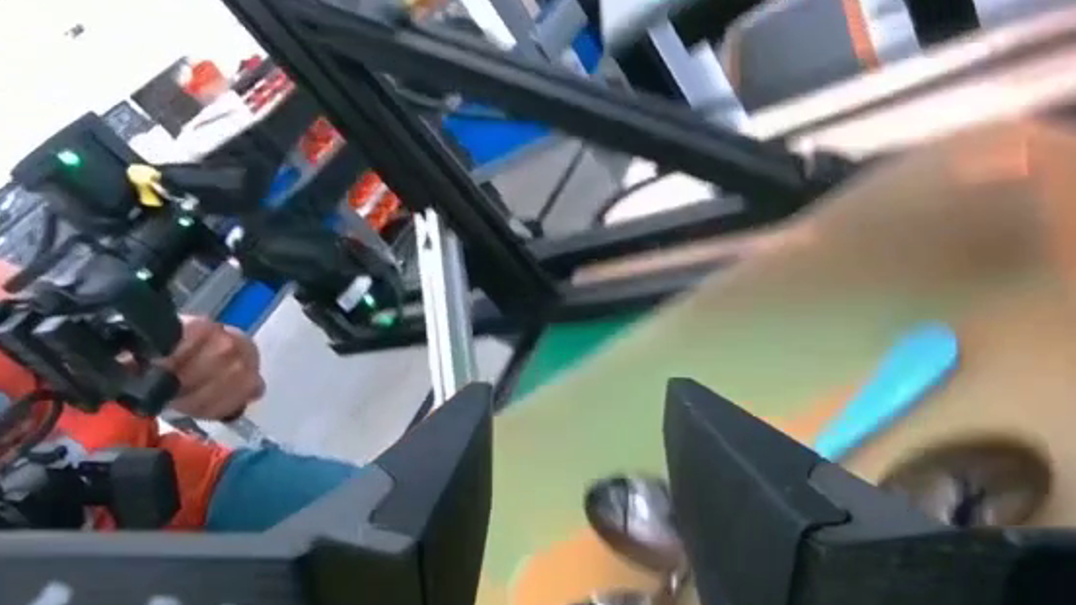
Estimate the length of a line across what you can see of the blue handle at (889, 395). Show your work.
Physical size ≈ 1.6 cm
Opposite edges: (872, 378), (905, 411)
Size in pixels = sqrt((905 - 872)^2 + (411 - 378)^2) = 47 px
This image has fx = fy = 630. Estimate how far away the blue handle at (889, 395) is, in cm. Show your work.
Distance = focal length * physical size / size in pixels = 630 * 1.6 / 47 = 21.4 cm
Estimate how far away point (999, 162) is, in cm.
19.6
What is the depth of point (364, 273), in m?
0.574
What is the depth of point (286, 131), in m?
0.537
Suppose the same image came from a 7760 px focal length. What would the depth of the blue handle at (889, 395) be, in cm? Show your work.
Distance = focal length * physical size / size in pixels = 7760 * 1.6 / 47 = 264.2 cm
